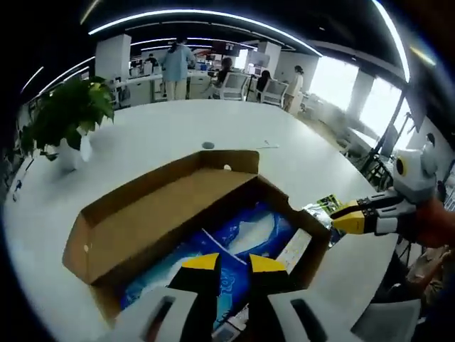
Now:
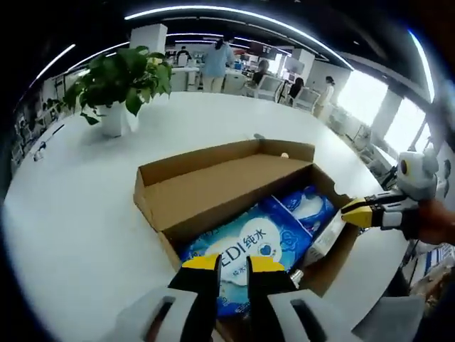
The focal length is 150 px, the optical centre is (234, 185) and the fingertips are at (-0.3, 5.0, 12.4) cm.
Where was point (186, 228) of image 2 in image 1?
[120, 271]
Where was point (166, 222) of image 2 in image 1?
[99, 270]
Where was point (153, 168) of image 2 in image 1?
[92, 210]
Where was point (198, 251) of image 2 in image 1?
[134, 293]
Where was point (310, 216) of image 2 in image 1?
[254, 247]
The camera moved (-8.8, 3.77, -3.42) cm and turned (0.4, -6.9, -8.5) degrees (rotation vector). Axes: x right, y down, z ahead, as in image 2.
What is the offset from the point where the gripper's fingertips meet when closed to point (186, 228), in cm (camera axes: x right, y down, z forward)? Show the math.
Same point in image 1: (120, 271)
Lens distortion: too large to triangulate
Depth by eye ≈ 15.4 cm
Right of the camera ≈ -5.3 cm
Down from the camera ≈ 4.7 cm
From the fingertips = (right, down, depth) - fingertips = (-5.3, 4.7, 15.4) - (-0.3, 5.0, 12.4) = (-5.0, -0.3, 3.0) cm
Would the fingertips close on that exact spot? no
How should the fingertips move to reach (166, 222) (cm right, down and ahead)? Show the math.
Same point in image 1: (99, 270)
Lens distortion: too large to triangulate
Depth by eye ≈ 13.9 cm
Right of the camera ≈ -7.0 cm
Down from the camera ≈ 3.8 cm
From the fingertips = (right, down, depth) - fingertips = (-7.0, 3.8, 13.9) - (-0.3, 5.0, 12.4) = (-6.7, -1.2, 1.5) cm
Would the fingertips close on that exact spot? no
